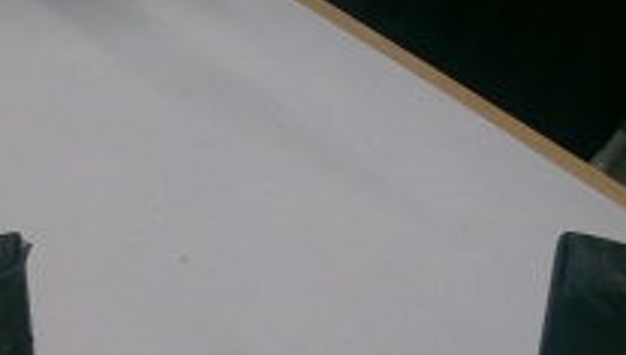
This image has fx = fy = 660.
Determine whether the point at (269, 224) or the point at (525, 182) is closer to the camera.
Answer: The point at (269, 224)
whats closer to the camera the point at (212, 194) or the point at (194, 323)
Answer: The point at (194, 323)
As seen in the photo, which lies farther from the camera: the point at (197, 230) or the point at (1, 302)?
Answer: The point at (197, 230)
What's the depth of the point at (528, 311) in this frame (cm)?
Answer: 28.7 centimetres
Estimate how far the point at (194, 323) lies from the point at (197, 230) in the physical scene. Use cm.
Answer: 4.7 centimetres
